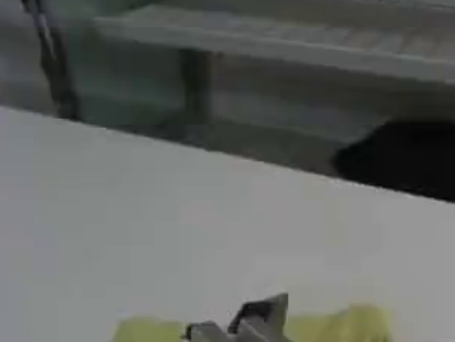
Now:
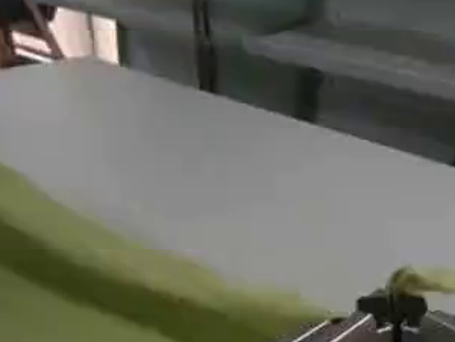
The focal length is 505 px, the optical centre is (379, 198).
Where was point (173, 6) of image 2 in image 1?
out of view
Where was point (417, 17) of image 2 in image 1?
out of view
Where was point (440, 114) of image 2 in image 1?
[346, 83]
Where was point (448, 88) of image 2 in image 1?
[347, 57]
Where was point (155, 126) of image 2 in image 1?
out of view
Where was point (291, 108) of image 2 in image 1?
[177, 93]
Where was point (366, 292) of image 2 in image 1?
out of view
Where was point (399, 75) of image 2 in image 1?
[289, 46]
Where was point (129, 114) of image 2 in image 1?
out of view
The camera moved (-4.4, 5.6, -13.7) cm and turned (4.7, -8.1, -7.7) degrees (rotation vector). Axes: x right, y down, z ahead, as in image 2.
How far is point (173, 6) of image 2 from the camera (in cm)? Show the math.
Match in image 1: out of view, so can't triangulate
Depth ≈ 156.5 cm
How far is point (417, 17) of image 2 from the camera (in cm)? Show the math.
Match in image 1: out of view, so can't triangulate
Depth ≈ 141.7 cm
